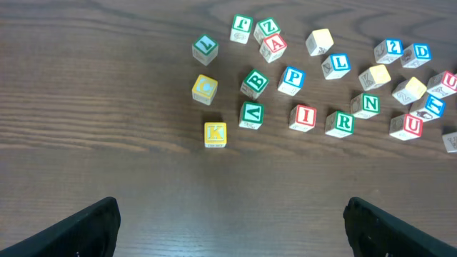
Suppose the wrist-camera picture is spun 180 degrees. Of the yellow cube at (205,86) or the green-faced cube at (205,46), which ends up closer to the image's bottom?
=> the green-faced cube
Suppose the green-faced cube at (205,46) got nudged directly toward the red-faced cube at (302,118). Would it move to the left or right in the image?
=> right
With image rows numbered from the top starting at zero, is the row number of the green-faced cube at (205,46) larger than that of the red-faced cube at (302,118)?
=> no
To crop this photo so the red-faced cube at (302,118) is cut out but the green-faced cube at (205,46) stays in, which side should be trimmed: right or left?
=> right
